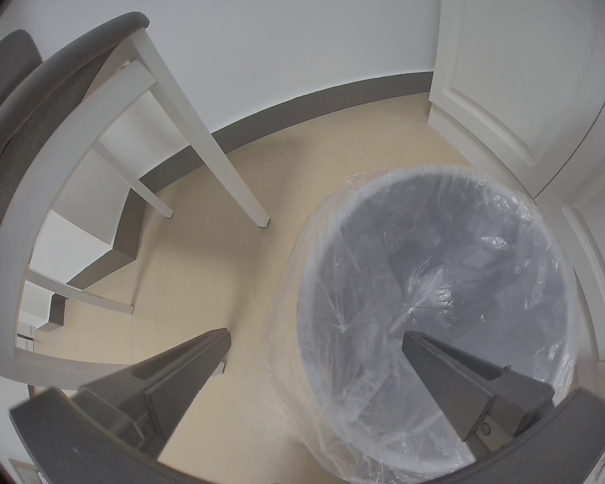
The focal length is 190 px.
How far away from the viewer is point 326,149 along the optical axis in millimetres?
525

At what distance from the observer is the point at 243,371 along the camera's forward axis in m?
0.325

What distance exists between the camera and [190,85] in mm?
404

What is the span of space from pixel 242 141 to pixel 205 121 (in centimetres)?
14.5

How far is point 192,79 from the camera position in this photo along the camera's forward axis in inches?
15.48

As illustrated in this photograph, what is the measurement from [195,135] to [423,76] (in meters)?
0.840

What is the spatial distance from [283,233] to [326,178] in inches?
7.18

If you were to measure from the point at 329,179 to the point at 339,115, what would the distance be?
0.319m

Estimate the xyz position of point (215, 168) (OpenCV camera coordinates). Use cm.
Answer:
(-14.5, -12.0, 28.9)

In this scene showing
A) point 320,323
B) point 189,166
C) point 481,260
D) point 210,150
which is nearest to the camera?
point 320,323

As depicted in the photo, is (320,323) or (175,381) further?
(320,323)

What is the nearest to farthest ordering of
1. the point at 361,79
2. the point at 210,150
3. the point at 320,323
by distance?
the point at 320,323, the point at 210,150, the point at 361,79

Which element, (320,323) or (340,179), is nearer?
(320,323)

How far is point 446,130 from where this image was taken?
422 mm

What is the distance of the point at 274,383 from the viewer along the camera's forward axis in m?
0.304

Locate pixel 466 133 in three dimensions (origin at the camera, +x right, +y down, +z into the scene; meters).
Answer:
(0.425, -0.286, 0.349)

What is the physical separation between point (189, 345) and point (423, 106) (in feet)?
2.862

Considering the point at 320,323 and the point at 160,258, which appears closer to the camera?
the point at 320,323

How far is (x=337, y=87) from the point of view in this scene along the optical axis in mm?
525

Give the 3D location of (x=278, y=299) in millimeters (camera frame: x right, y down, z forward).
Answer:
(-49, 114, 371)

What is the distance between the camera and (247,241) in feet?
1.474

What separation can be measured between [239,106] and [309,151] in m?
0.275

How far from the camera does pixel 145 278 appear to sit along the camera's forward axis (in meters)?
0.486
